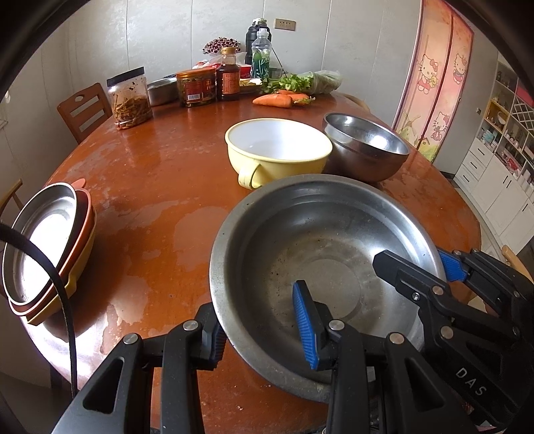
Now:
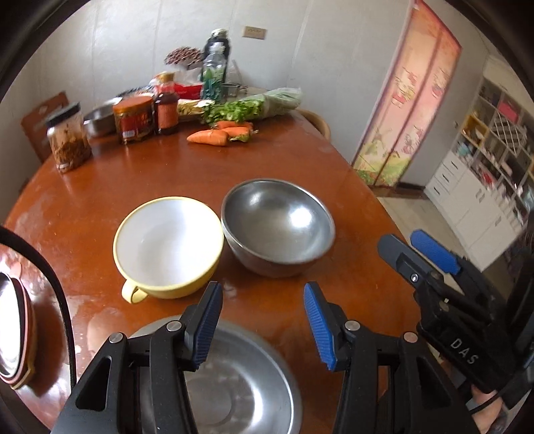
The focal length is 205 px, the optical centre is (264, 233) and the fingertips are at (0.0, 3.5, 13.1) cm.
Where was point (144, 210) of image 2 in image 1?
[245, 125]
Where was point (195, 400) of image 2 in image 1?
[320, 287]
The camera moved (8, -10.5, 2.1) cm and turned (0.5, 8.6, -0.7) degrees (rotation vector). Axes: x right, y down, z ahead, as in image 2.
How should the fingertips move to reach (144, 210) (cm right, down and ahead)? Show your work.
In image 1: (245, 125)
Lens distortion: too large to triangulate
Depth ≈ 19.8 cm
Right of the camera ≈ -13.4 cm
Down from the camera ≈ -2.5 cm
Offset = (right, down, depth) - fingertips = (-13.4, -2.5, 19.8) - (0.0, 3.5, 13.1) = (-13.4, -6.0, 6.7) cm
If I closed now, would that point be between the fingertips? no
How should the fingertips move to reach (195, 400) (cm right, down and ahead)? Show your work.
In image 1: (320, 287)
Lens distortion: too large to triangulate
Depth ≈ 12.8 cm
Right of the camera ≈ -6.1 cm
Down from the camera ≈ 14.7 cm
Offset = (right, down, depth) - fingertips = (-6.1, 14.7, 12.8) - (0.0, 3.5, 13.1) = (-6.1, 11.2, -0.3) cm
If I closed now, would that point be between the fingertips? no
